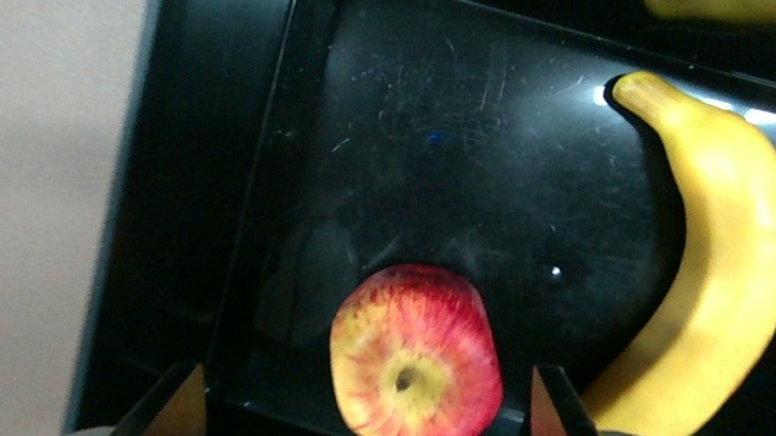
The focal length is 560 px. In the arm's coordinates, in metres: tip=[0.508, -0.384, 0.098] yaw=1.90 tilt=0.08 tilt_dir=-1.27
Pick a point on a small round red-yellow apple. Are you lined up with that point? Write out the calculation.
Small round red-yellow apple: at (417, 380)
Where the gripper would land: (384, 353)
Gap right in the image: about 0.011 m
Gap up in the image: about -0.010 m
Image right, in the arm's axes = (cos(yaw), sin(yaw)) = (cos(1.90), sin(1.90)) = (-0.323, 0.946)
Image up, in the arm's axes = (-sin(yaw), cos(yaw)) = (-0.946, -0.323)
Move = gap right * image right + gap up * image up = 0.011 * (-0.323, 0.946) + (-0.010) * (-0.946, -0.323) = (0.006, 0.014) m
Goal = tip + move = (0.508, -0.384) + (0.006, 0.014) = (0.514, -0.370) m
Distance to move = sqrt(0.006^2 + 0.014^2) = 0.015 m
Lined up (within 0.02 m)? 0.015 < 0.02, so yes
